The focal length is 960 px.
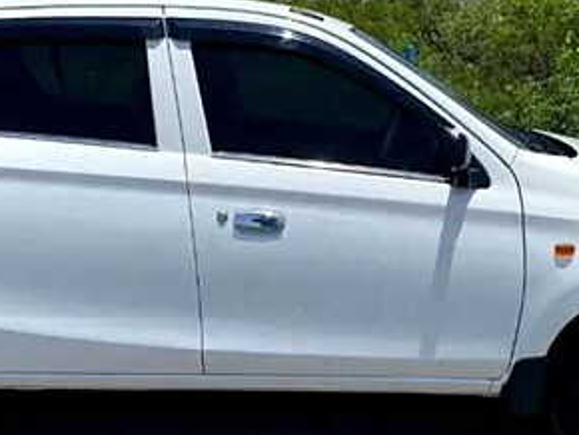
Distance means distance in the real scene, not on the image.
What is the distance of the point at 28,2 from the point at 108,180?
34.7 inches

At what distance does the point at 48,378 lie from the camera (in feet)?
12.8

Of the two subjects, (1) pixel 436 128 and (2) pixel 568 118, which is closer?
(1) pixel 436 128

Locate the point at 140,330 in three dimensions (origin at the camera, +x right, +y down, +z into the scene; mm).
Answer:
(-591, 448, 3823)

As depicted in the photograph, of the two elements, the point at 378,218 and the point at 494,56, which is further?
the point at 494,56

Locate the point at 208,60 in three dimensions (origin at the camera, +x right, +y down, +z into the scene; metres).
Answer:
(-0.32, -0.63, 3.82)

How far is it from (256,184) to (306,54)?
57 centimetres

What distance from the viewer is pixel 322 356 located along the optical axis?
150 inches

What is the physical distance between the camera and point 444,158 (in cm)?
373

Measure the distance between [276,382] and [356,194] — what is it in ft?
2.75

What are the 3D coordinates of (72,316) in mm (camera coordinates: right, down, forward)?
(-859, 391, 3817)

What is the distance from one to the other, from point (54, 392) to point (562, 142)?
2805 millimetres

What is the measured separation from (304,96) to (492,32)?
10.9 metres

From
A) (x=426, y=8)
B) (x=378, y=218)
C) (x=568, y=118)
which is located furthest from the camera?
(x=426, y=8)

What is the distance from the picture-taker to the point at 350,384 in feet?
12.7

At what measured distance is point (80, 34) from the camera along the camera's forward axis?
3869mm

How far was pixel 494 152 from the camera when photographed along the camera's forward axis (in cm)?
377

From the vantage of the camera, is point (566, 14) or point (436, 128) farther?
point (566, 14)

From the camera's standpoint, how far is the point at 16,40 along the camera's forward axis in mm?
3884

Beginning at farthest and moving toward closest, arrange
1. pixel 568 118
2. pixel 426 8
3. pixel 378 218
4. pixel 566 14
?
pixel 426 8 > pixel 566 14 > pixel 568 118 > pixel 378 218

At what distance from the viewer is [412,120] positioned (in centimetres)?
378

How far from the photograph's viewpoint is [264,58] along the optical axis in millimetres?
3839

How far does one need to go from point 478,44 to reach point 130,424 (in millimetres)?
11062
